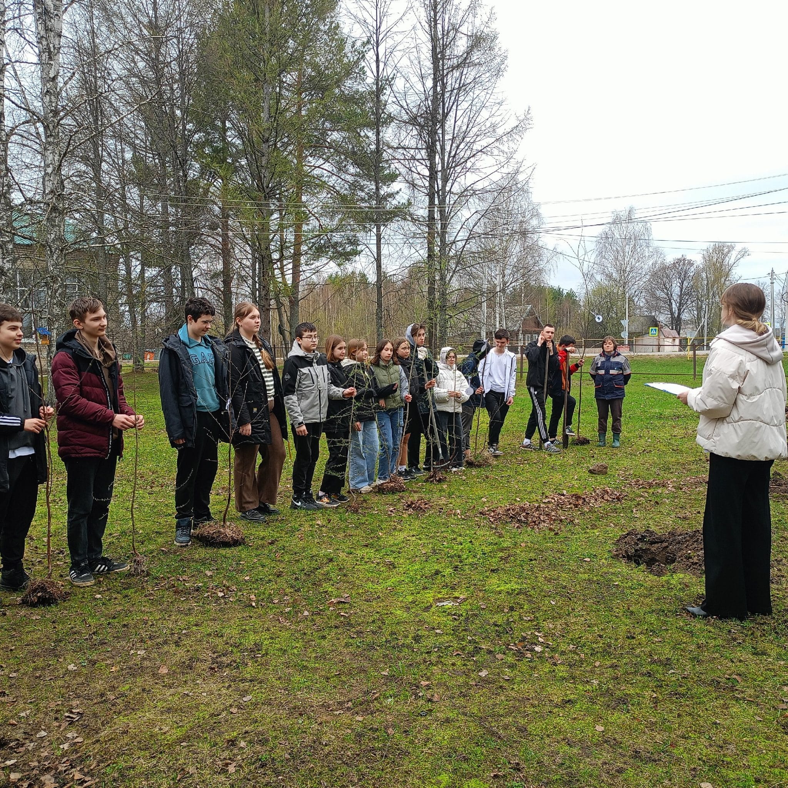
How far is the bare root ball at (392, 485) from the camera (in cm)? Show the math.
Opposite edges: (375, 488), (404, 482)
Physical size ≈ 35.0 cm
Size in the image = √((404 - 375)² + (488 - 482)²) = 30 px
Focal length ≈ 640 px
Distance from the camera = focal length · physical size / size in the image = 640 · 35.0 / 30 = 746.7 cm
